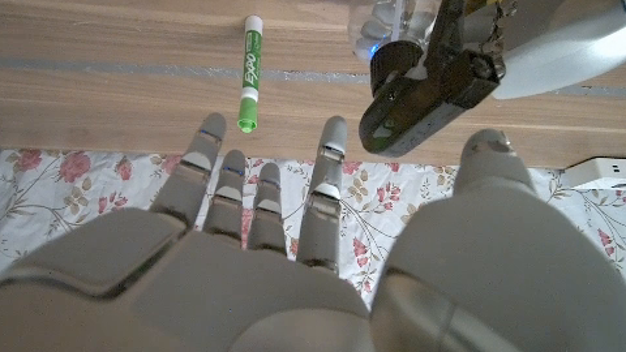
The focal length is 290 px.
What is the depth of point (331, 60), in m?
0.362
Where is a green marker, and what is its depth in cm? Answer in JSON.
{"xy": [247, 123], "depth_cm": 27.3}
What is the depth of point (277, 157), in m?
0.623
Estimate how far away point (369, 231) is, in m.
0.619
